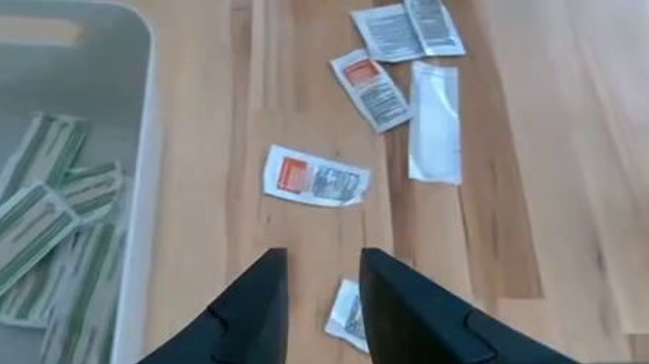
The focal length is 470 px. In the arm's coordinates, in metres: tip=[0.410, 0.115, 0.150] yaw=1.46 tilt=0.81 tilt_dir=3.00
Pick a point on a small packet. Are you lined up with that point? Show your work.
Small packet: pixel (345, 316)
Spot straight below the gripper: (295, 346)
Offset right in the image ≈ 0.027 m
Offset up in the image ≈ 0.016 m
Image right, in the arm's axes = (cos(yaw), sin(yaw)) = (cos(1.46), sin(1.46)) = (0.111, 0.994)
Image up, in the arm's axes = (-sin(yaw), cos(yaw)) = (-0.994, 0.111)
Move = offset right × image right + offset up × image up = 0.027 × (0.111, 0.994) + 0.016 × (-0.994, 0.111) = (-0.013, 0.029) m
Target = tip + move = (0.410, 0.115) + (-0.013, 0.029) = (0.397, 0.144) m
Distance to move = √((-0.013)² + 0.029²) = 0.032 m
Lined up (within 0.02 m)? 0.032 ≥ 0.02, so no
